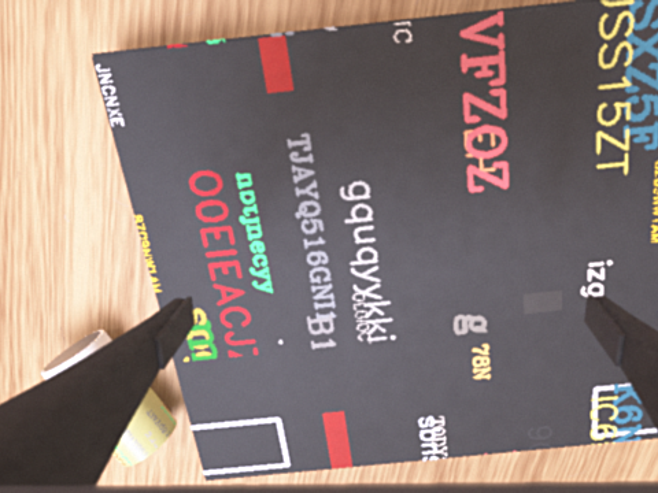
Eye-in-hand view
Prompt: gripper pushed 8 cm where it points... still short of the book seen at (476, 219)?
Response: nope

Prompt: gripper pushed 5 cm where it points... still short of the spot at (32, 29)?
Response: yep

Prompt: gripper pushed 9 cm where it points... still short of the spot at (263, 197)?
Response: nope

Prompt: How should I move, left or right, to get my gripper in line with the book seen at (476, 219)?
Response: The book seen at (476, 219)? right.

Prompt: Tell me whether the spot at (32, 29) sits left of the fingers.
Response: yep

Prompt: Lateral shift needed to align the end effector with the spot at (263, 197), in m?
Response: For the spot at (263, 197): 0.043 m to the left.

